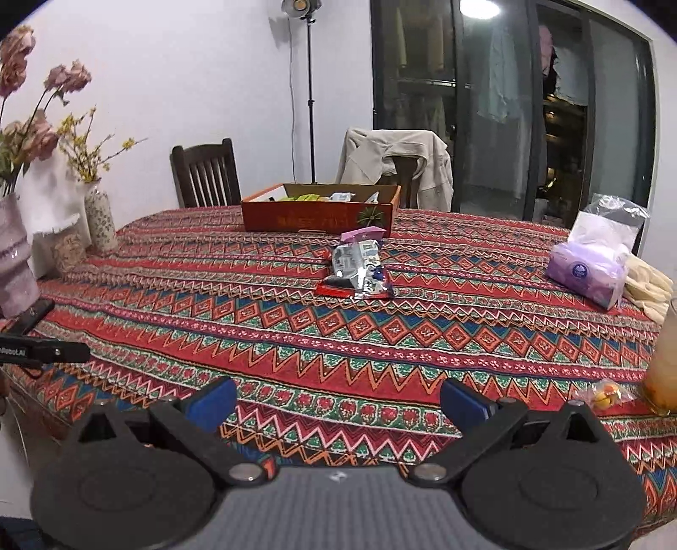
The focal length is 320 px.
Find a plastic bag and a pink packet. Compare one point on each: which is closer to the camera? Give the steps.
Plastic bag: at (588, 271), depth ~ 37.4 cm
Pink packet: at (365, 234), depth ~ 49.3 cm
Comparison: 37.4 < 49.3
Closer to the camera: plastic bag
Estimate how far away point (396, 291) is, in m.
0.42
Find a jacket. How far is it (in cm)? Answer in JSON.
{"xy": [432, 169], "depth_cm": 128.7}
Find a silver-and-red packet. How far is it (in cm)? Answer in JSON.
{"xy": [356, 271], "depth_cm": 41.5}
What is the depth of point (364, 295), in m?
0.41
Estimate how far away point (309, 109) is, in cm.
170.8
